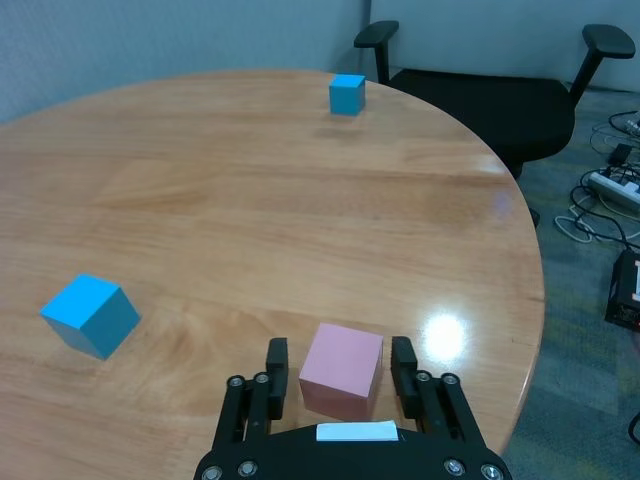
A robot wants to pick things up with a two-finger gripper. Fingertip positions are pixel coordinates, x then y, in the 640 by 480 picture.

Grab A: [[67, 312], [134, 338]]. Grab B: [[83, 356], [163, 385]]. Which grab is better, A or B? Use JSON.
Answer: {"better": "A", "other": "finger_hits_object"}

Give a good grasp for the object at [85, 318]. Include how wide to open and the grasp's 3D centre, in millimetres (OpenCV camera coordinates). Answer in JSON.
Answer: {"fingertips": [[63, 383], [123, 278]], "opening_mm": 71, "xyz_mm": [-125, 46, 223]}

